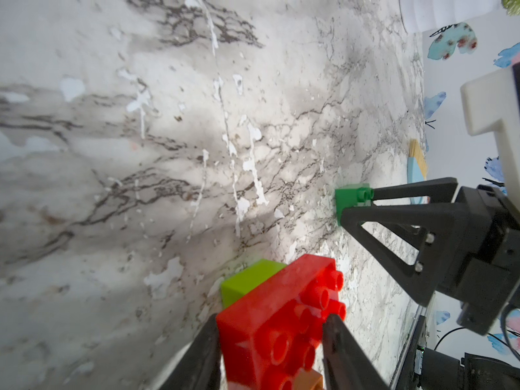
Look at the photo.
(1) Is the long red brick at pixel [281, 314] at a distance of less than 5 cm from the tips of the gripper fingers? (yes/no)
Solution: yes
